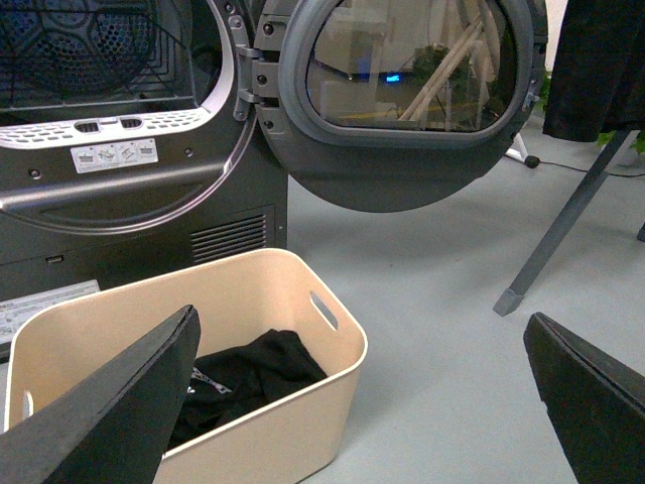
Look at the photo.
The gripper's vertical error to the hamper seen at (303, 404), expressed in its own frame, is 28.1 centimeters down.
Projected onto the approach axis, the distance from the fingertips to the hamper seen at (303, 404) comes to 19.9 centimeters.
The lateral shift required before the jaws line up with the hamper seen at (303, 404) is 2.9 centimeters left.
